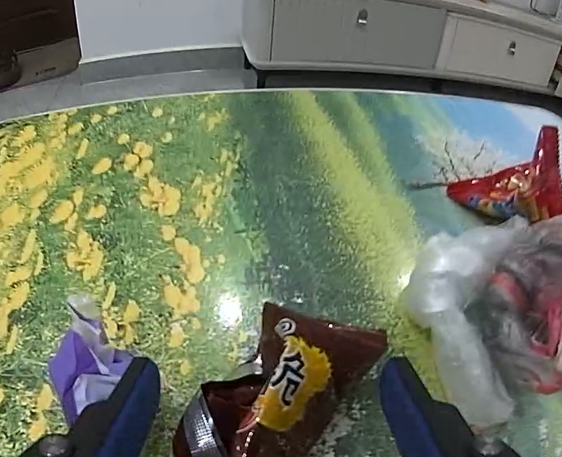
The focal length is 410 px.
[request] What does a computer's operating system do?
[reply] It manages the hardware and lets other programs run on the computer.
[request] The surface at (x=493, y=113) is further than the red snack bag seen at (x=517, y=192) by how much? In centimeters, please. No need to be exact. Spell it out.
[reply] fourteen centimetres
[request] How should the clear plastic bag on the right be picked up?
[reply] Pinch a loose fold and lift slowly.
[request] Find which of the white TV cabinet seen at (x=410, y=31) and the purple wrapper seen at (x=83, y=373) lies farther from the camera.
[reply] the white TV cabinet
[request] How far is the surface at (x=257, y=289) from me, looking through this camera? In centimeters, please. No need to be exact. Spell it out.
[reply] eighteen centimetres
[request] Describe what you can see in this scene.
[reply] Several wrappers and plastic bags lie on a shiny table printed with a meadow of yellow flowers. Two dark gripper fingers reach in from the bottom edge, near a brown snack bag. A pale cabinet with small knobs stands on the floor behind the table.
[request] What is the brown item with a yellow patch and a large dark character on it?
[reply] It is a crumpled snack bag.
